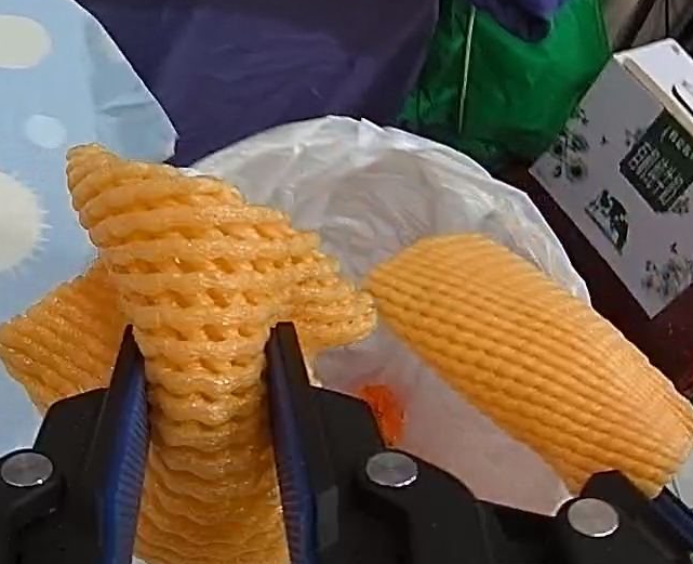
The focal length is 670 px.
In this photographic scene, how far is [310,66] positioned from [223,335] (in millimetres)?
631

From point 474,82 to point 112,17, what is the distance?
1.422 feet

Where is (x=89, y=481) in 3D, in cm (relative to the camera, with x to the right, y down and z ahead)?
(-3.1, 2.6, 7.7)

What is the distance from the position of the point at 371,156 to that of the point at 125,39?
35.9 centimetres

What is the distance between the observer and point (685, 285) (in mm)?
777

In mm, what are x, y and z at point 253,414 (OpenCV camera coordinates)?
(-16, 23, 115)

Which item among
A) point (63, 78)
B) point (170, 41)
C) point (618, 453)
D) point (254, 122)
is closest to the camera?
point (618, 453)

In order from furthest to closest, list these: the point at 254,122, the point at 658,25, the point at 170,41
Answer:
1. the point at 658,25
2. the point at 254,122
3. the point at 170,41

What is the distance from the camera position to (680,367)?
0.831 metres

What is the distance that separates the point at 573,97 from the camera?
0.796 meters

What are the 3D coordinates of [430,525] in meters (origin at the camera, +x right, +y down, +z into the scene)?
(0.011, 0.028, 0.073)

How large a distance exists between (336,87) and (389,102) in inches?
3.02

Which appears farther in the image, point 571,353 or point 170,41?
point 170,41

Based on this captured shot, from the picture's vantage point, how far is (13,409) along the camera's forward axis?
0.247m

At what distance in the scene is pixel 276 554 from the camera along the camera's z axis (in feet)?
0.426

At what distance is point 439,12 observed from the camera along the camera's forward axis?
704mm

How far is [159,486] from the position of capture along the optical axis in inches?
4.56

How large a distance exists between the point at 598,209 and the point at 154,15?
60.0 centimetres

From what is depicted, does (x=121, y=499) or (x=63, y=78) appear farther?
(x=63, y=78)

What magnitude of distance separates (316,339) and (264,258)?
0.025 m

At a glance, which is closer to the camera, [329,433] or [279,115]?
[329,433]

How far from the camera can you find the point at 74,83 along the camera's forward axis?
355mm

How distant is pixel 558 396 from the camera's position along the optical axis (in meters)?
0.209
